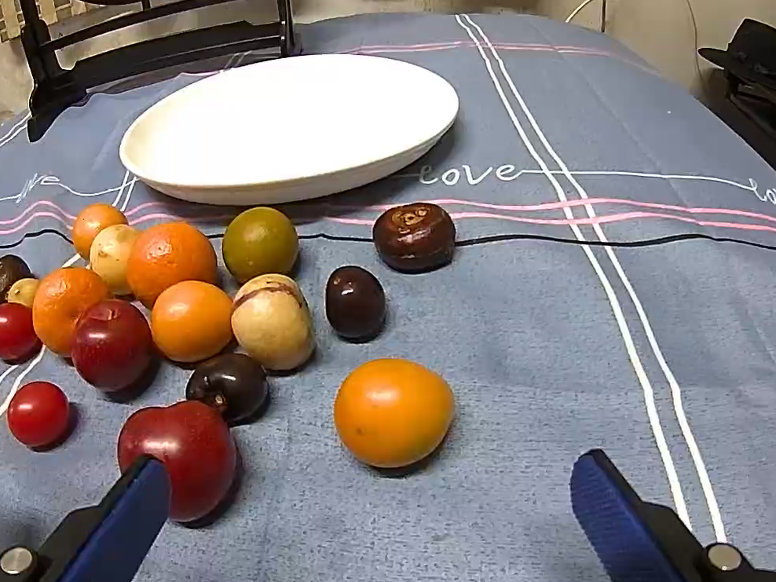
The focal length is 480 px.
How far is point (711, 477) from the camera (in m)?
0.14
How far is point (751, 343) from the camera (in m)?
0.18
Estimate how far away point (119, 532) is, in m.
0.08
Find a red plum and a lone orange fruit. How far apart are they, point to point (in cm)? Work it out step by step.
Red plum: at (179, 459), depth ≈ 13.8 cm
Lone orange fruit: at (393, 411), depth ≈ 14.8 cm
Gap across the image ≈ 6.8 cm
Depth gap = 14.8 - 13.8 = 1.0 cm
Straight-line distance = sqrt(gap across the image^2 + depth gap^2) = sqrt(6.8^2 + 1.0^2) = 6.9 cm
